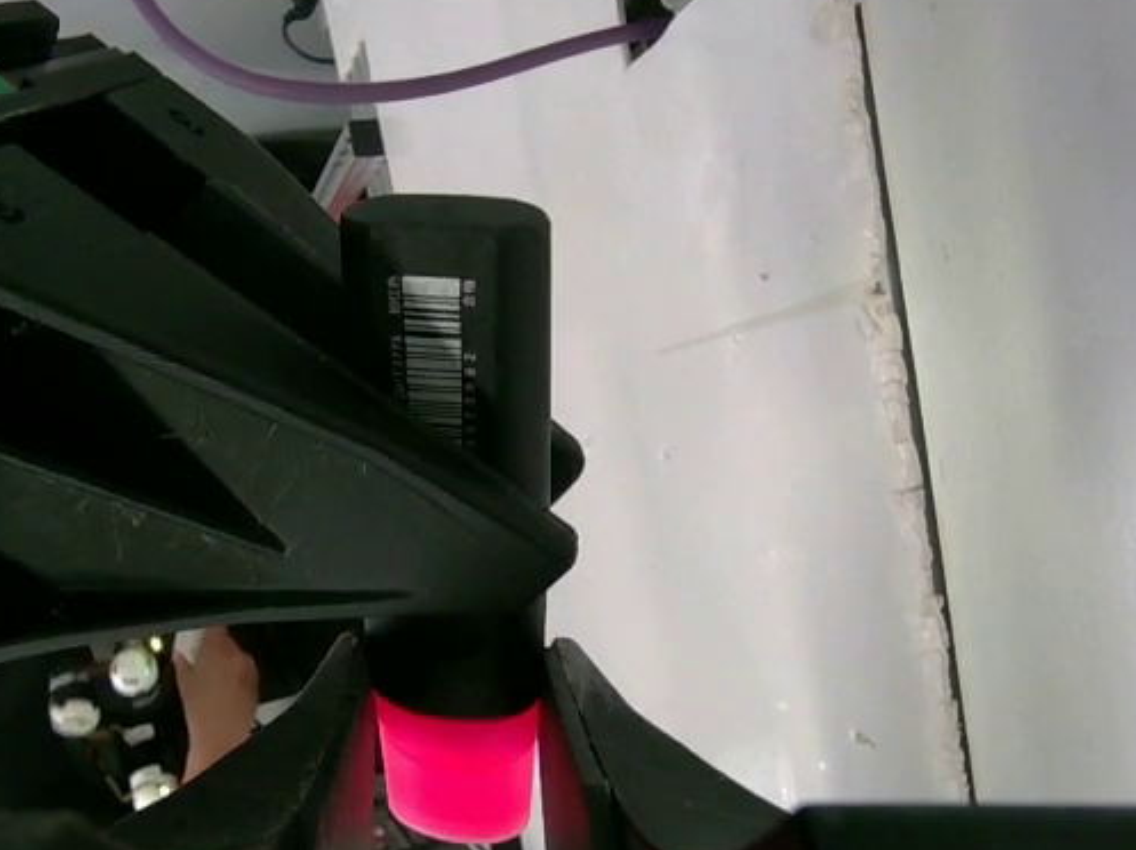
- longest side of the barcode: 0.018 metres
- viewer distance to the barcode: 0.104 metres
